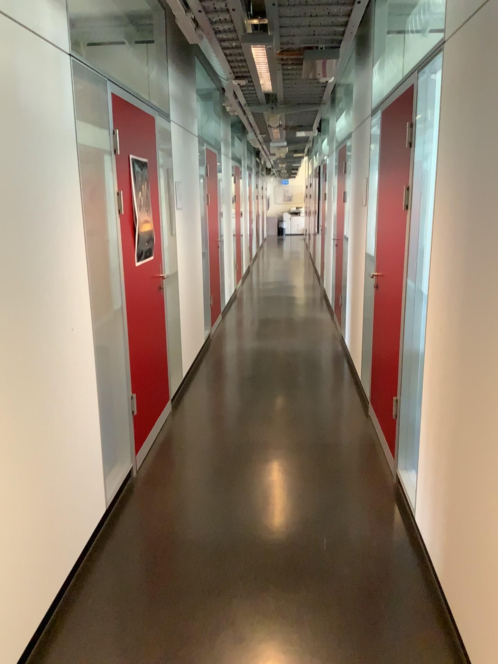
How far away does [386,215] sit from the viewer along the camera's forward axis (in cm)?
353

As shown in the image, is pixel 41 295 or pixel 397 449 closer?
pixel 41 295

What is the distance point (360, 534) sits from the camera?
2.62 m

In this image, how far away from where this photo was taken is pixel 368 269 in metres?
4.02

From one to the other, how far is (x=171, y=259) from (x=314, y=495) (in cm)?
215

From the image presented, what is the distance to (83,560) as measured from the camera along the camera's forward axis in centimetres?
244

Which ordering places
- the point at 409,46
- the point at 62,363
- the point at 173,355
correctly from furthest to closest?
the point at 173,355, the point at 409,46, the point at 62,363

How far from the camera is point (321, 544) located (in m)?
2.54

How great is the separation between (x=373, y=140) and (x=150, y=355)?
208cm

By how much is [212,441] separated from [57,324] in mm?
1794

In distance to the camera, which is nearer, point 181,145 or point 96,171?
point 96,171

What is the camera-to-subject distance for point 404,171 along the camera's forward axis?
3.14 meters

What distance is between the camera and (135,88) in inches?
123

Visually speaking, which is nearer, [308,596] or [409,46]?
[308,596]

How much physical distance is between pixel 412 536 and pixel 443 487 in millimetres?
618

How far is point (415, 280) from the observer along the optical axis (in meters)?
2.75

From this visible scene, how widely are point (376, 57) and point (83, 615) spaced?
404cm

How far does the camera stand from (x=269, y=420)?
3.98 meters

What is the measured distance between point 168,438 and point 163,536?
3.68ft

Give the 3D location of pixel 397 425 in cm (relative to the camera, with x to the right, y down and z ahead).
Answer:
(84, 56, 310)

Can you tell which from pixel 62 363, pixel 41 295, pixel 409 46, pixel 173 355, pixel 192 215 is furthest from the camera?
pixel 192 215

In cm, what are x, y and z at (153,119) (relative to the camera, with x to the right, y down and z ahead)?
(-60, -130, 350)

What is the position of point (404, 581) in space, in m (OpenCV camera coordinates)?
(0.65, 1.07, 2.31)
